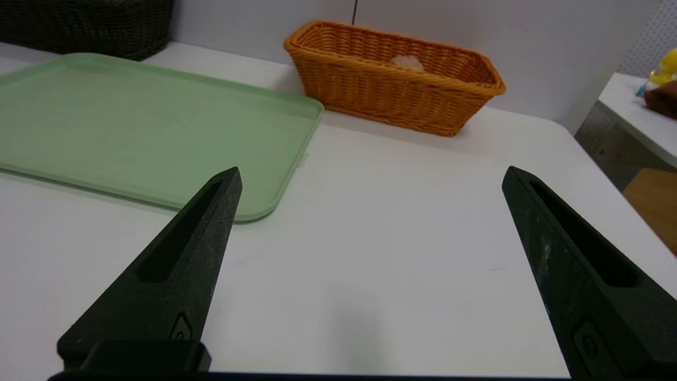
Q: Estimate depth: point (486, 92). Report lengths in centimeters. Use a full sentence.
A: The distance between the camera and point (486, 92) comes out to 42.0 centimeters.
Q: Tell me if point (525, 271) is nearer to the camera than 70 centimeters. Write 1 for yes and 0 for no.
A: 1
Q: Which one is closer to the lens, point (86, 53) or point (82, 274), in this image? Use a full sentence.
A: The nearer to the camera, of point (86, 53) and point (82, 274), is point (82, 274).
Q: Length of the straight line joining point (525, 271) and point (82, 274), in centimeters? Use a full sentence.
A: distance from point (525, 271) to point (82, 274) is roughly 34.7 centimeters
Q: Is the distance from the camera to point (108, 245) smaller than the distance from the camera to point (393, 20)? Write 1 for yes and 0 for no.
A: 1
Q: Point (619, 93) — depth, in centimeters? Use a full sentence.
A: The estimated depth of point (619, 93) from the camera is 82.8 centimeters.
